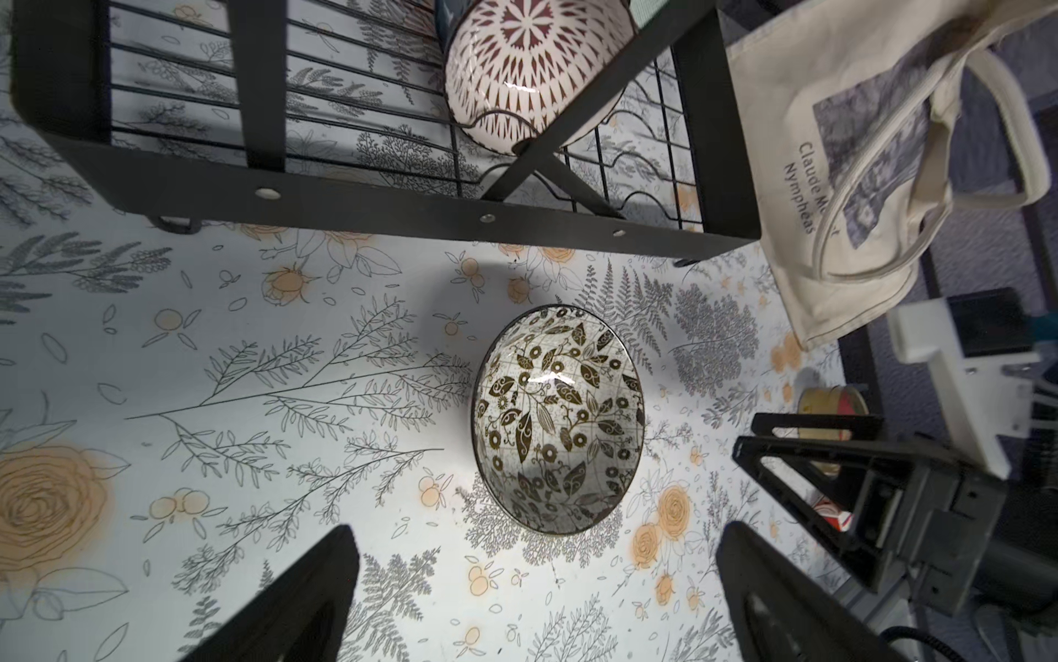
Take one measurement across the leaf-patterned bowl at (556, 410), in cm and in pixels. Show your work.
Actual size: about 10.7 cm
Opposite edges: (472, 419), (644, 419)
Size in pixels = 644 - 472 = 172 px
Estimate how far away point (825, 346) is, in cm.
51.5
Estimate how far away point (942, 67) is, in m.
0.34
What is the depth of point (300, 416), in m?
0.19
